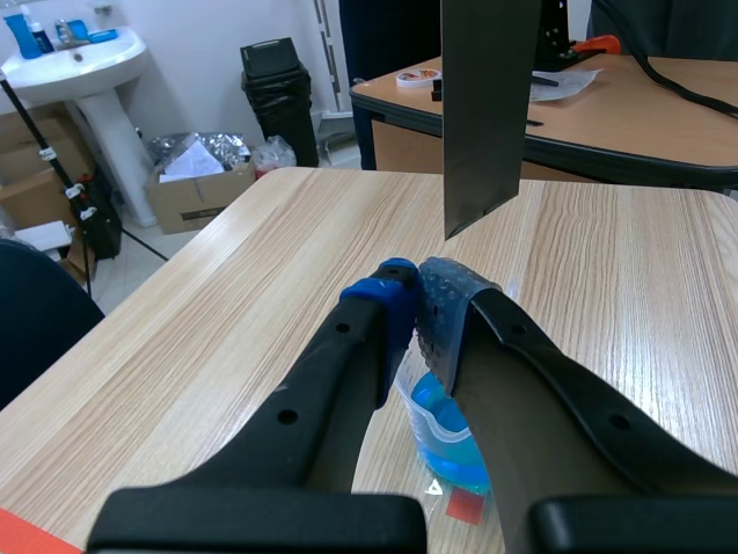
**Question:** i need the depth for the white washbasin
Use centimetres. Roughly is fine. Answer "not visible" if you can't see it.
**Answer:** Maybe 189 cm.

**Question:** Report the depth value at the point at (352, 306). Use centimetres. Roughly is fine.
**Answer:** Around 10 cm.

